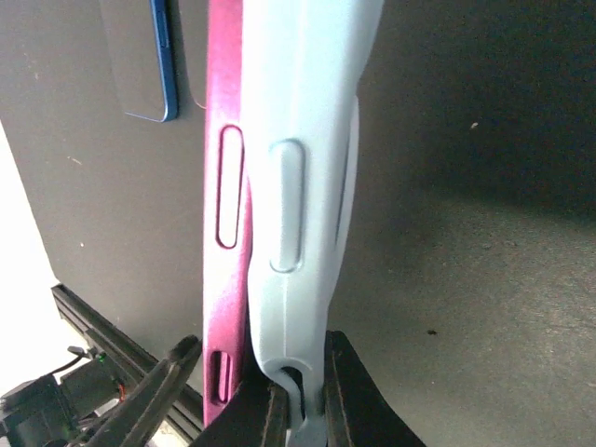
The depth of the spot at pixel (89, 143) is 33.9 cm.
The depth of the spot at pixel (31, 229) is 69.3 cm.
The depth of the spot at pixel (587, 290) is 10.4 cm.
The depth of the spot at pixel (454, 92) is 11.3 cm.
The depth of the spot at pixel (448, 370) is 14.5 cm.
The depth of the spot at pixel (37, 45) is 35.4 cm.
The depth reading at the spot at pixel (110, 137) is 30.2 cm.
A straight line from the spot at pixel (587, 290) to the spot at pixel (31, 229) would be 83.5 cm long.
